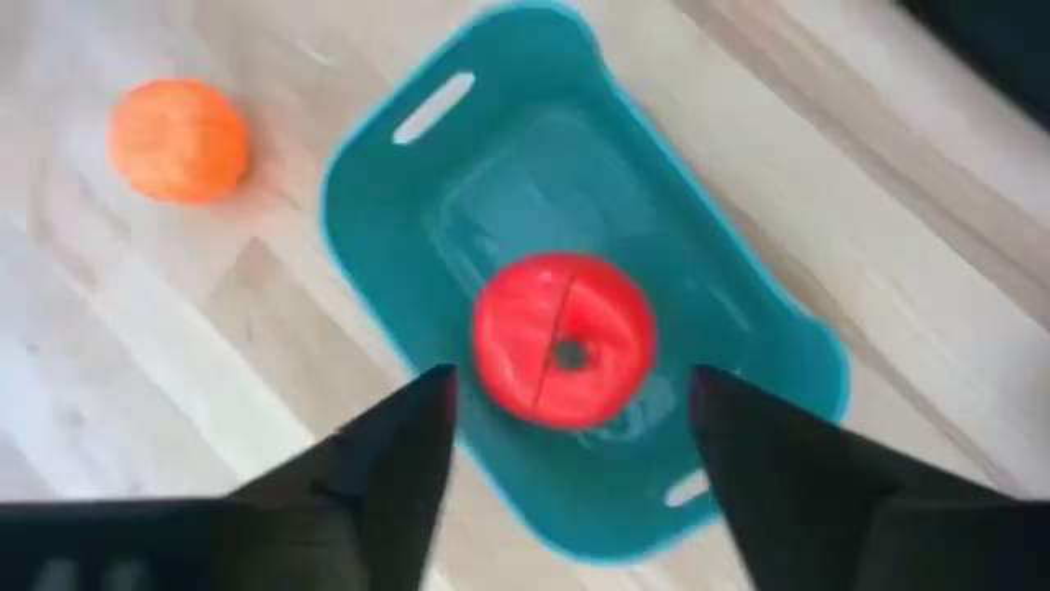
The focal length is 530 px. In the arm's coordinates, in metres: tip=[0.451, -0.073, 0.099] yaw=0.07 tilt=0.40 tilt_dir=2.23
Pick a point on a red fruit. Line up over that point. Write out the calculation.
Red fruit: pixel (563, 339)
Spot straight below the gripper: (600, 365)
Offset right in the image ≈ -0.010 m
Offset up in the image ≈ 0.008 m
Image right, in the arm's axes = (cos(yaw), sin(yaw)) = (cos(0.07), sin(0.07)) = (0.998, 0.070)
Image up, in the arm's axes = (-sin(yaw), cos(yaw)) = (-0.070, 0.998)
Move = offset right · image right + offset up · image up = -0.010 · (0.998, 0.070) + 0.008 · (-0.070, 0.998) = (-0.011, 0.007) m
Target = tip + move = (0.451, -0.073) + (-0.011, 0.007) = (0.440, -0.066) m
Distance to move = √((-0.011)² + 0.007²) = 0.013 m
Lined up to begin with (within 0.02 m)? 0.013 < 0.02, so yes
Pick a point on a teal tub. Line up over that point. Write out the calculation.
Teal tub: pixel (721, 312)
Spot straight below the gripper: (600, 365)
Offset right in the image ≈ 0.038 m
Offset up in the image ≈ 0.014 m
Image right, in the arm's axes = (cos(yaw), sin(yaw)) = (cos(0.07), sin(0.07)) = (0.998, 0.070)
Image up, in the arm's axes = (-sin(yaw), cos(yaw)) = (-0.070, 0.998)
Move = offset right · image right + offset up · image up = 0.038 · (0.998, 0.070) + 0.014 · (-0.070, 0.998) = (0.037, 0.017) m
Target = tip + move = (0.451, -0.073) + (0.037, 0.017) = (0.488, -0.056) m
Distance to move = √(0.037² + 0.017²) = 0.041 m
Lined up to begin with (within 0.02 m)? 0.041 ≥ 0.02, so no
